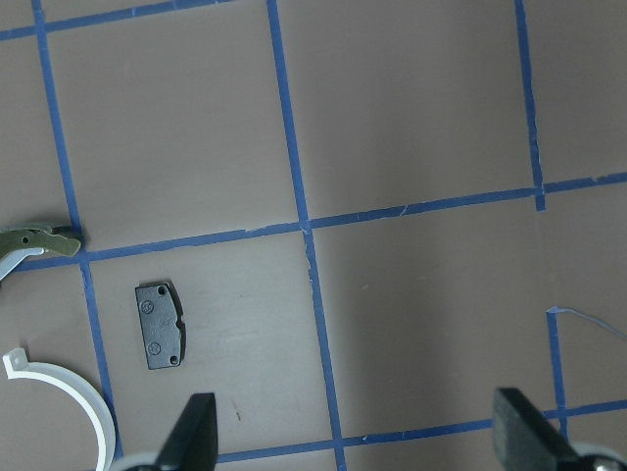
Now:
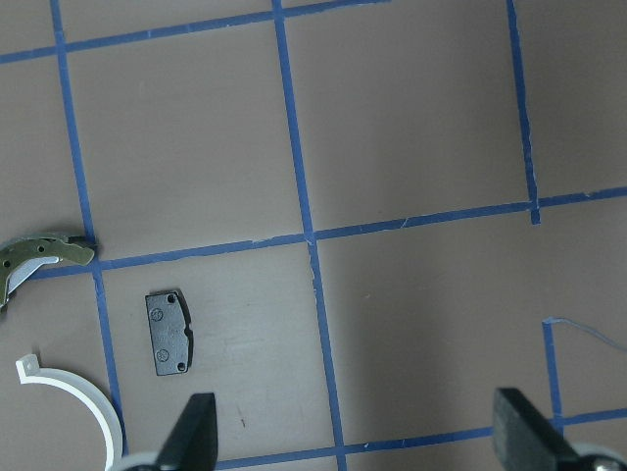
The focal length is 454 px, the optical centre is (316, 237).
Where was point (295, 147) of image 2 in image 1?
[289, 131]
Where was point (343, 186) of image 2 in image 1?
[339, 172]
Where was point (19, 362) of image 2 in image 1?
[6, 357]
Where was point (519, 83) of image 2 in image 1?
[525, 62]
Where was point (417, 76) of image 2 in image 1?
[417, 54]
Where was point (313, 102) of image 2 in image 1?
[307, 83]
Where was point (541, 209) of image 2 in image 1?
[546, 195]
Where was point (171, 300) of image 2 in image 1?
[162, 292]
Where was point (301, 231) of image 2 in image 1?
[296, 219]
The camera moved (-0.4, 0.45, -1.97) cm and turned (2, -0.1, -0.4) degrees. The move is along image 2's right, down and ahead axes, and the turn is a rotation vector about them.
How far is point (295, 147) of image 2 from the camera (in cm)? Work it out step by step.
Match in image 1: (289, 131)
Lens distortion: small
Corrected for the turn = (289, 131) rotated by (-2, 0.1, 0.4) degrees = (291, 147)
Disparity in x = 291 - 295 = -4 px, too small to triangulate
Estimated depth ≈ 49.0 cm
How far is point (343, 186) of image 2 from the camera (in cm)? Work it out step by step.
Match in image 1: (339, 172)
Lens distortion: small
Corrected for the turn = (339, 172) rotated by (-2, 0.1, 0.4) degrees = (340, 188)
Disparity in x = 340 - 343 = -3 px, too small to triangulate
Estimated depth ≈ 49.0 cm
